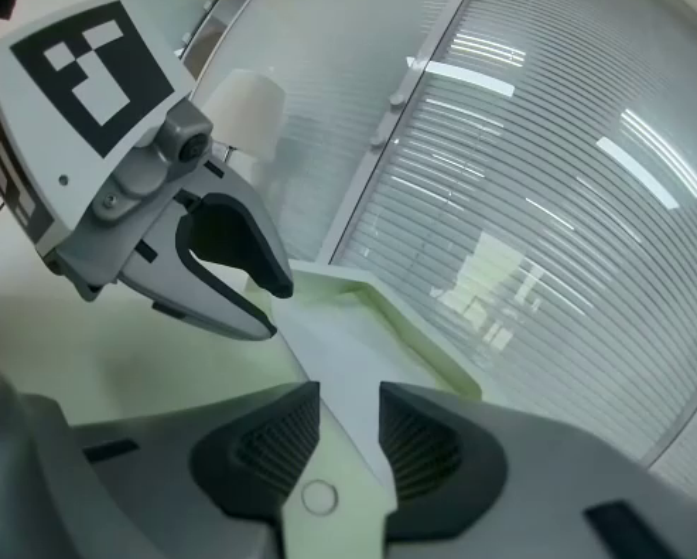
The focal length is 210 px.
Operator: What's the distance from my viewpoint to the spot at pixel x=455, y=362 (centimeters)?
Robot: about 26.6 centimeters
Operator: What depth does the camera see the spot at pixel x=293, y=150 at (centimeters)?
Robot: about 47.0 centimeters
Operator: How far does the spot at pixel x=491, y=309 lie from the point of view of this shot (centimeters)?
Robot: about 36.0 centimeters
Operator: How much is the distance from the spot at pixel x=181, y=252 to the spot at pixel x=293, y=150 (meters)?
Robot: about 0.494 meters
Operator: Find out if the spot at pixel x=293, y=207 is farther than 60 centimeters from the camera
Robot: no
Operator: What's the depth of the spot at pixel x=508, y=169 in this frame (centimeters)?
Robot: about 30.4 centimeters
